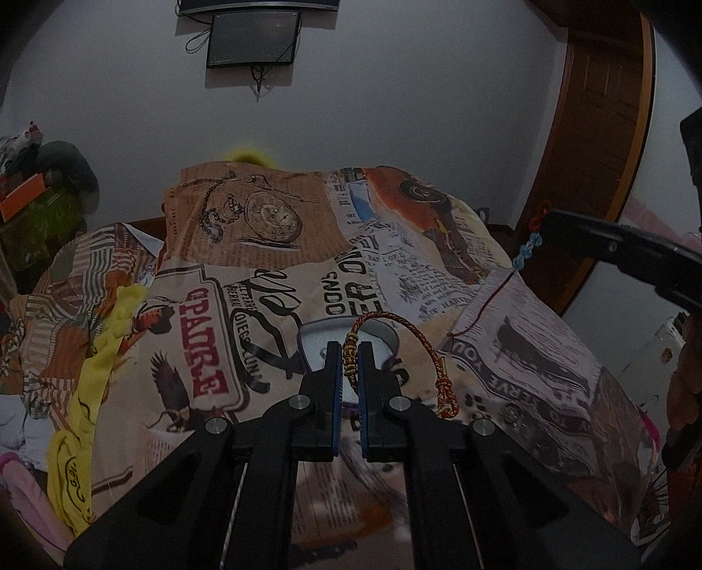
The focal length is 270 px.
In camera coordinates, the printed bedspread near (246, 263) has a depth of 44.9 cm.
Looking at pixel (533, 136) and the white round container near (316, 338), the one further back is pixel (533, 136).
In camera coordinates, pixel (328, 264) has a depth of 45.4 cm.
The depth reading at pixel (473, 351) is 25.8 cm.
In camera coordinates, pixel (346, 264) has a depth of 38.3 cm.
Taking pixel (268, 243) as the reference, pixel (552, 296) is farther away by 102.7 cm.
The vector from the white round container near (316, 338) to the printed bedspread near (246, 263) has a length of 25.8 cm.
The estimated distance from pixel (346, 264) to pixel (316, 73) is 116.8 cm.
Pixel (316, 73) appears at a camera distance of 100.1 cm.
